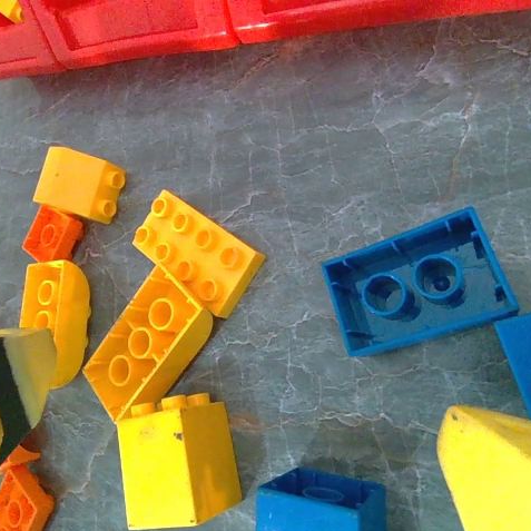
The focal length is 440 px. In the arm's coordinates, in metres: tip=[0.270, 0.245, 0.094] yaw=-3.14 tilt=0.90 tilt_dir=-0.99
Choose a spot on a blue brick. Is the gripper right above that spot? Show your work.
Blue brick: at (429, 283)
Where the gripper would land: (342, 408)
Offset right in the image ≈ 0.035 m
Offset up in the image ≈ 0.040 m
Image right, in the arm's axes = (cos(yaw), sin(yaw)) = (cos(-3.14), sin(-3.14)) = (-1.000, -0.002)
Image up, in the arm's axes = (-sin(yaw), cos(yaw)) = (0.002, -1.000)
Move = offset right × image right + offset up × image up = 0.035 × (-1.000, -0.002) + 0.040 × (0.002, -1.000) = (-0.035, -0.040) m
Goal = tip + move = (0.270, 0.245) + (-0.035, -0.040) = (0.235, 0.205) m
Length of the move = √((-0.035)² + (-0.040)²) = 0.053 m
Lined up (within 0.02 m)? 0.053 ≥ 0.02, so no
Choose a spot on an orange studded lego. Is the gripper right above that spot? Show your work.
Orange studded lego: at (216, 266)
Where the gripper would land: (342, 408)
Offset right in the image ≈ -0.047 m
Offset up in the image ≈ 0.057 m
Image right, in the arm's axes = (cos(yaw), sin(yaw)) = (cos(-3.14), sin(-3.14)) = (-1.000, -0.002)
Image up, in the arm's axes = (-sin(yaw), cos(yaw)) = (0.002, -1.000)
Move = offset right × image right + offset up × image up = -0.047 × (-1.000, -0.002) + 0.057 × (0.002, -1.000) = (0.047, -0.057) m
Goal = tip + move = (0.270, 0.245) + (0.047, -0.057) = (0.317, 0.188) m
Length of the move = √(0.047² + (-0.057)²) = 0.074 m
Lined up (within 0.02 m)? 0.074 ≥ 0.02, so no
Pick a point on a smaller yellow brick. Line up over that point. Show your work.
Smaller yellow brick: at (79, 184)
Where the gripper would land: (342, 408)
Offset right in the image ≈ -0.123 m
Offset up in the image ≈ 0.109 m
Image right, in the arm's axes = (cos(yaw), sin(yaw)) = (cos(-3.14), sin(-3.14)) = (-1.000, -0.002)
Image up, in the arm's axes = (-sin(yaw), cos(yaw)) = (0.002, -1.000)
Move = offset right × image right + offset up × image up = -0.123 × (-1.000, -0.002) + 0.109 × (0.002, -1.000) = (0.123, -0.109) m
Goal = tip + move = (0.270, 0.245) + (0.123, -0.109) = (0.393, 0.136) m
Length of the move = √(0.123² + (-0.109)²) = 0.164 m
Lined up to begin with (within 0.02 m)? 0.164 ≥ 0.02, so no
